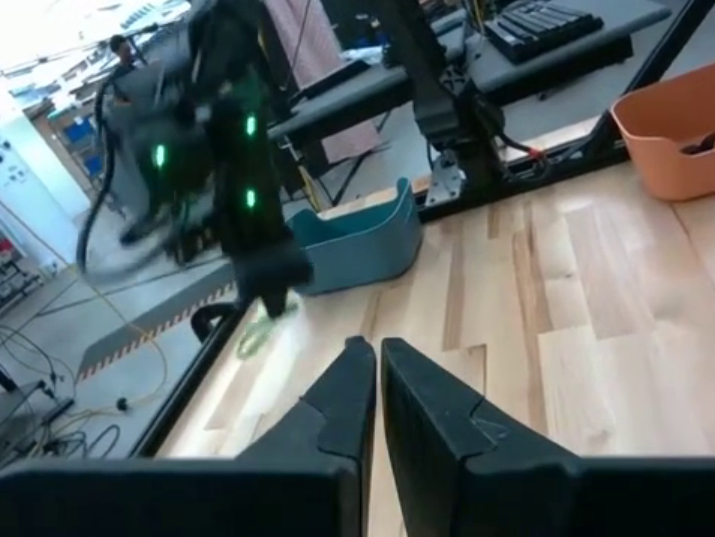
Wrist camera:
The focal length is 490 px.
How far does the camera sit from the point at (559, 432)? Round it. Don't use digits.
thirty-four centimetres

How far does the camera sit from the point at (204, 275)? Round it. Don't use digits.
three hundred sixty-one centimetres

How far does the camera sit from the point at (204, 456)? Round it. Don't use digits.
forty-eight centimetres

